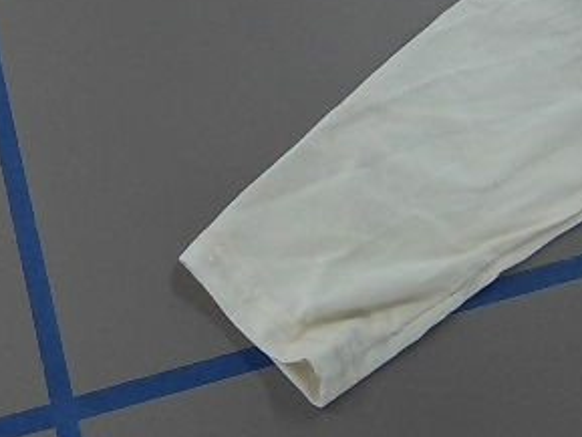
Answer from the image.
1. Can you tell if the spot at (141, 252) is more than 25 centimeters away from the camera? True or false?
True
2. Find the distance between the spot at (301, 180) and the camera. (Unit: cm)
43.8 centimeters
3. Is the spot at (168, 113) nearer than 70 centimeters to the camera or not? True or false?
True
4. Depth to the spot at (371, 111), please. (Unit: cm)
45.0 centimeters
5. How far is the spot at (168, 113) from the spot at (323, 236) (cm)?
9.3 centimeters
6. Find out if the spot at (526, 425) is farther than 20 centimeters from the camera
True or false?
True
